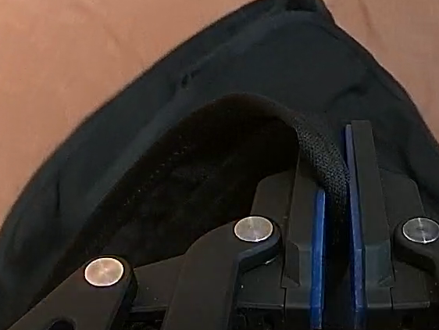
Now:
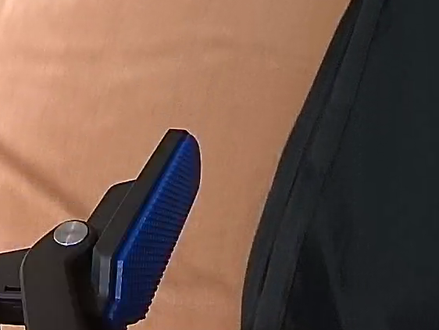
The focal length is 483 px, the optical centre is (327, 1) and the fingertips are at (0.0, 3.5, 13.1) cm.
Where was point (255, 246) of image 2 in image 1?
[36, 176]
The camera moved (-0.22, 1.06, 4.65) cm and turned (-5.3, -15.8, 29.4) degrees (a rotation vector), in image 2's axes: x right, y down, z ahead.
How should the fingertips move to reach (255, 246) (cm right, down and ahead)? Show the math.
In image 1: (36, 176)
Lens distortion: too large to triangulate
Estimated depth ≈ 19.1 cm
Right of the camera ≈ -3.2 cm
Down from the camera ≈ 10.8 cm
Offset = (right, down, depth) - fingertips = (-3.2, 10.8, 19.1) - (0.0, 3.5, 13.1) = (-3.2, 7.3, 6.0) cm
Would the fingertips close on that exact spot? no
